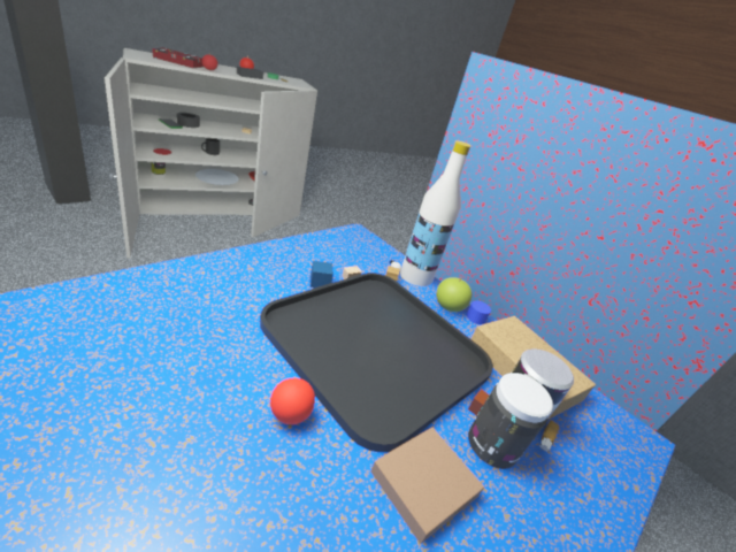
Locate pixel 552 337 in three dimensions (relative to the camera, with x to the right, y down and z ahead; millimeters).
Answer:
(484, 161, 1029)

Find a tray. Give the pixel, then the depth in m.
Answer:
(375,357), 0.638 m

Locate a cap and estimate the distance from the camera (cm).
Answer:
[478,312], 77.1 cm

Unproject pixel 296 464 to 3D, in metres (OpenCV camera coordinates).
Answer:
(-0.085, 0.222, 0.464)

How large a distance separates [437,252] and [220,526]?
0.593 m

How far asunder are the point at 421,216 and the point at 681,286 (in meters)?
0.555

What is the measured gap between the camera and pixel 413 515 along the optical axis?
0.422 m

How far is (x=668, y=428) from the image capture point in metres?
1.600

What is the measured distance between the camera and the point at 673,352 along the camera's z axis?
0.843 meters

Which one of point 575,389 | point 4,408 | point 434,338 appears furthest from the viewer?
point 434,338

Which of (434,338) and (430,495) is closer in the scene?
(430,495)

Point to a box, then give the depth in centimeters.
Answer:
(426, 483), 45.5 centimeters

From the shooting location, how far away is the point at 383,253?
941mm

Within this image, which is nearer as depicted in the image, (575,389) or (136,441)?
(136,441)

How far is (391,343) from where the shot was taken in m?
0.675

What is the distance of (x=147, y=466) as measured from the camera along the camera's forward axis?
1.393ft

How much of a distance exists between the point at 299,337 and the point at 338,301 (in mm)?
127

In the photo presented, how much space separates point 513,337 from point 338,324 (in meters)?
0.313

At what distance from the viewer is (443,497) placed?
446 millimetres

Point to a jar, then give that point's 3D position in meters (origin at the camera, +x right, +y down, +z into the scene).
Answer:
(510,420), at (0.171, 0.174, 0.472)

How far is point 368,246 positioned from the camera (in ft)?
3.127
